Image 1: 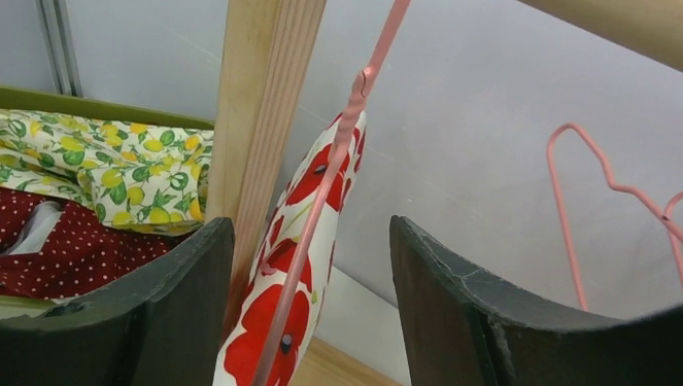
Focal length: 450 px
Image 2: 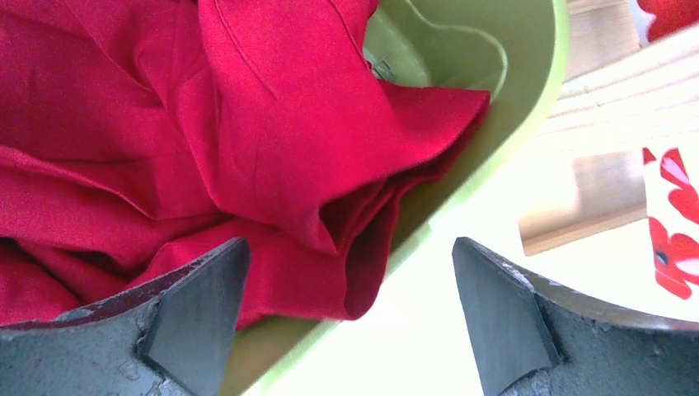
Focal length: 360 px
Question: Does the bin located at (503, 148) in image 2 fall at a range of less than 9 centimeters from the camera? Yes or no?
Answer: No

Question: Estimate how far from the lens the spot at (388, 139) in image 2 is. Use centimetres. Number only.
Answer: 12

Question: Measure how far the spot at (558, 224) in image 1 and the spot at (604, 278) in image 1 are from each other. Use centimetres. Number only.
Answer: 8

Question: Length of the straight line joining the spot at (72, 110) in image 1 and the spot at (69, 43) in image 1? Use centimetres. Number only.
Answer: 23

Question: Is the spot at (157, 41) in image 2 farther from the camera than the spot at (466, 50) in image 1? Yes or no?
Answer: No

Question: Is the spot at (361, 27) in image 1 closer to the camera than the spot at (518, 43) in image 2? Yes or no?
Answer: No

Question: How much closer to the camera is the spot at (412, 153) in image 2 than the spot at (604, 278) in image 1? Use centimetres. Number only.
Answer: 37

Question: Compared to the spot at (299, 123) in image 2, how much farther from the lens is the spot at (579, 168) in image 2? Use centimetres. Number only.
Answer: 24

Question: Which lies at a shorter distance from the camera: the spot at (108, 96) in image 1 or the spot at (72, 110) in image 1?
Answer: spot at (72, 110) in image 1

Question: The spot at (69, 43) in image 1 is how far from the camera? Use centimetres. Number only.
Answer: 70

